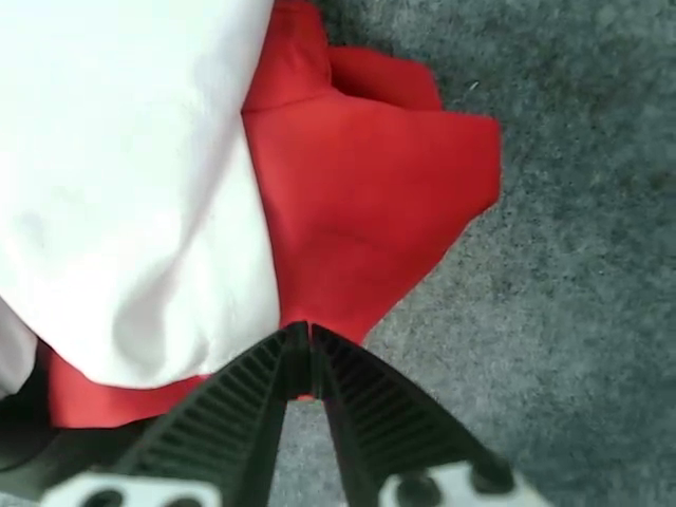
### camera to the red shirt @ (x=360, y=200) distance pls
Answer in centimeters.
Roughly 12.4 centimeters from the viewpoint.

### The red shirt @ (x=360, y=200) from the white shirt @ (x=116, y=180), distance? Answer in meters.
approx 0.058 meters

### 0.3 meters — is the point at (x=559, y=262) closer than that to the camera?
yep

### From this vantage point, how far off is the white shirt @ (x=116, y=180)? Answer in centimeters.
10.5 centimeters.

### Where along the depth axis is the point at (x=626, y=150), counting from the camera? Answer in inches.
It's about 6.6 inches away.

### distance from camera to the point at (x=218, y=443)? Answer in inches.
That's 3.4 inches.

